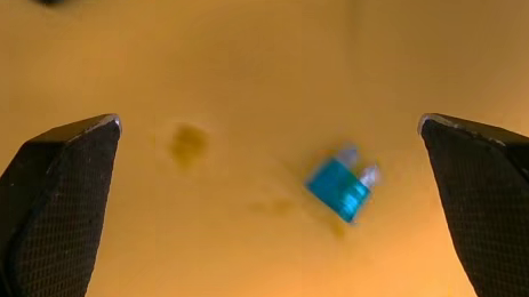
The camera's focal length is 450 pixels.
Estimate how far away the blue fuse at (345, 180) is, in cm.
14.2
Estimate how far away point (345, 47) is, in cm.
13.5
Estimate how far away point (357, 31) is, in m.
0.135
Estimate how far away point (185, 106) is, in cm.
12.8
